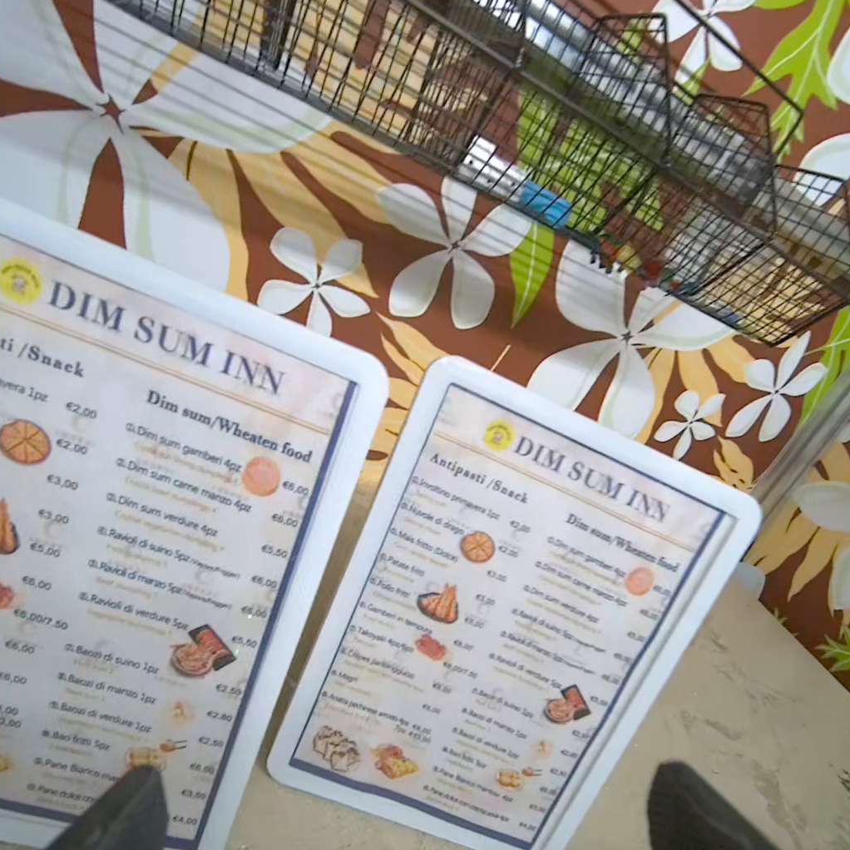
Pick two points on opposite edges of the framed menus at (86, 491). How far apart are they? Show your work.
True span ≈ 21.6 cm
Edge pixels: (18, 841), (132, 256)
Span in the image = √((132 - 18)² + (841 - 256)²) = 596 px
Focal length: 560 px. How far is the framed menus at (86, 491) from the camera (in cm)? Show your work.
Depth = focal length · true span / span in the image = 560 · 21.6 / 596 = 20.3 cm
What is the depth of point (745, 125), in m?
0.510
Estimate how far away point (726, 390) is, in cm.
70.7
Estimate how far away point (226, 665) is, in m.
0.222
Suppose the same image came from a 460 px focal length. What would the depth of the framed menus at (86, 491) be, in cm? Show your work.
Depth = focal length · true span / span in the image = 460 · 21.6 / 596 = 16.7 cm
